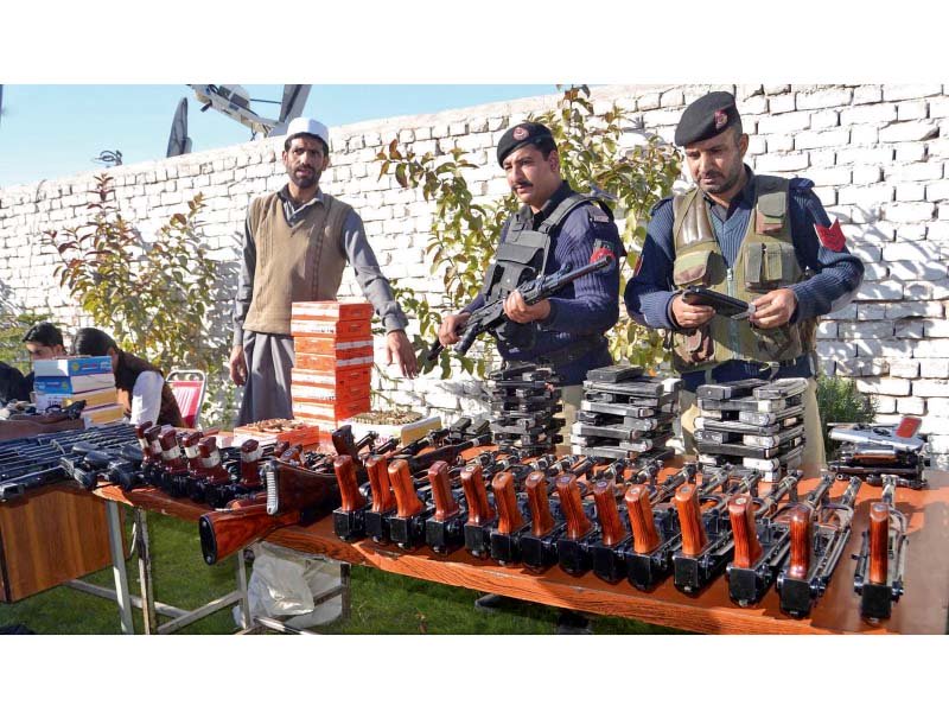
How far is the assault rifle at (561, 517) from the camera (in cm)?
172.0
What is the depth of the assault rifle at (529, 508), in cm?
175.8
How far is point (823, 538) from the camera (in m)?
1.421
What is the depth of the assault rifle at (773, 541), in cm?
147.6
